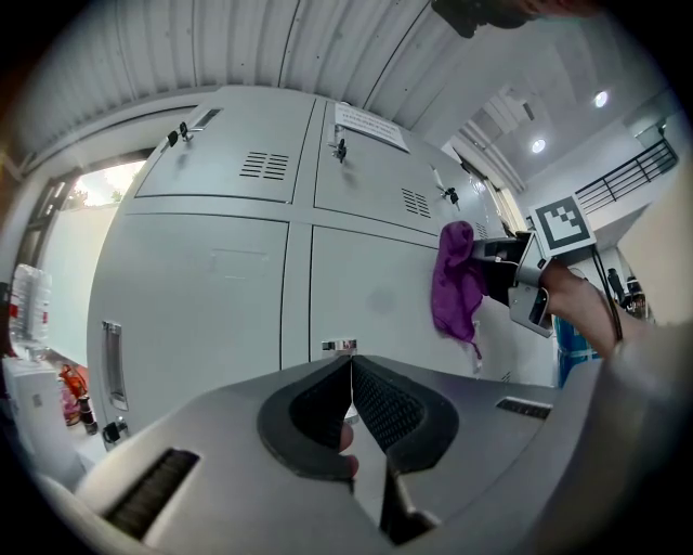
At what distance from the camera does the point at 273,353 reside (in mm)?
154

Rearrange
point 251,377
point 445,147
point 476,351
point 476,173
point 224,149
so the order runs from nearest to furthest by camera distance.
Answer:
point 251,377 → point 224,149 → point 476,351 → point 445,147 → point 476,173

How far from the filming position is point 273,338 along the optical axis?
15.9 centimetres

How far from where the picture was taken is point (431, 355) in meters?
0.224

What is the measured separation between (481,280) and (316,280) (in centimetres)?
24.0

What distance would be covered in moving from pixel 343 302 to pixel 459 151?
5086 mm

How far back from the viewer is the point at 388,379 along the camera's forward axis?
7.3 cm

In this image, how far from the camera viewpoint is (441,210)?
34.1cm

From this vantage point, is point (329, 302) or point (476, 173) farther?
point (476, 173)

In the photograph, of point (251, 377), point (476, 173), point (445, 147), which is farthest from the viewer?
point (476, 173)

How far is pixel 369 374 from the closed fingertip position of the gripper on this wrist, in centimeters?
2.5

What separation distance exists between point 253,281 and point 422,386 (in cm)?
17.8

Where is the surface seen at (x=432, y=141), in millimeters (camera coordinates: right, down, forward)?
(761, -1209, 1114)

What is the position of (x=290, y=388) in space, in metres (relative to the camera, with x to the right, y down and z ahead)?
(-0.026, 0.051, 0.063)

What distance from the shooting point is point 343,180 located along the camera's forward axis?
0.254m

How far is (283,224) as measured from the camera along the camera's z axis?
196 mm

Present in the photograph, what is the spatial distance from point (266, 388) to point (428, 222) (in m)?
0.355

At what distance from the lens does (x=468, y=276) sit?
8.39 inches

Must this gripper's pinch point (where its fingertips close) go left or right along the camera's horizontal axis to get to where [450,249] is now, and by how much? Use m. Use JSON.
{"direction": "right", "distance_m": 0.140}

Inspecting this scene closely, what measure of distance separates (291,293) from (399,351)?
0.160m

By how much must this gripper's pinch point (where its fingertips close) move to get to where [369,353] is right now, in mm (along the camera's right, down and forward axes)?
(20, 43, 82)

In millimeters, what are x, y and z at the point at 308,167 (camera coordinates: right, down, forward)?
(-64, -179, 235)

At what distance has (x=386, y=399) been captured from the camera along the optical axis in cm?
7.0

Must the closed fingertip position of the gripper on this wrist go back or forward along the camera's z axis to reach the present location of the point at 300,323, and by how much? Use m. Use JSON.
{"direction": "forward", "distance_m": 0.063}

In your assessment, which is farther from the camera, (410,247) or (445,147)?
(445,147)

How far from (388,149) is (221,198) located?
1.256 feet

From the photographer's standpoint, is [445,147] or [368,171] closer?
[368,171]
